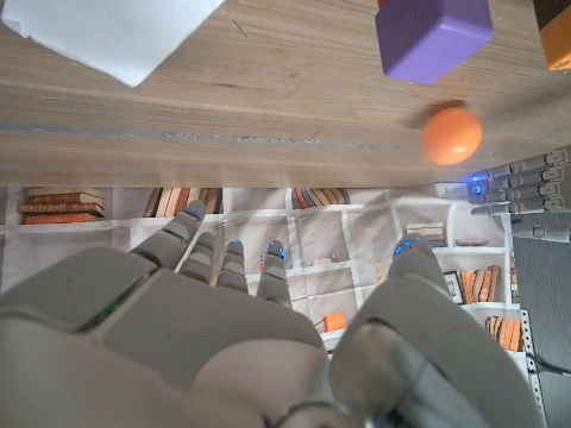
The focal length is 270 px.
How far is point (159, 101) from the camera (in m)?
0.305
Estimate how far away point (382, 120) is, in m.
0.401
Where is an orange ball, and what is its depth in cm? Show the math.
Pixel: (452, 132)
Opposite edges: (432, 117), (469, 155)
Span in pixels = √((469 − 432)² + (155 − 117)²) = 53 px
True span ≈ 7.0 cm
Depth = focal length × true span / span in pixels = 270 × 7.0 / 53 = 35.7 cm
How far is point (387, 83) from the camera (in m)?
0.313
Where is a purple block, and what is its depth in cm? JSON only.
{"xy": [434, 31], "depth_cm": 13.4}
